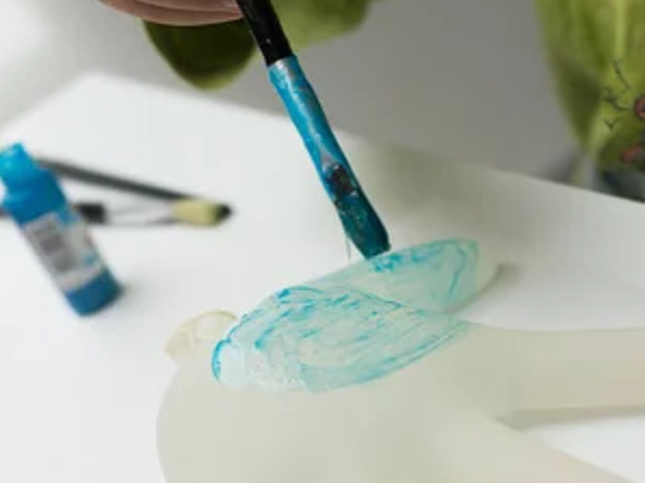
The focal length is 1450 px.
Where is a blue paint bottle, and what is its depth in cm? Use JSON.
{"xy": [55, 230], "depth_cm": 49.3}
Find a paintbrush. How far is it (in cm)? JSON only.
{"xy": [304, 107], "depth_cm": 44.1}
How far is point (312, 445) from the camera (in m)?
0.387
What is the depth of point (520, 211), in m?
0.455
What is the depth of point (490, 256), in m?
0.443
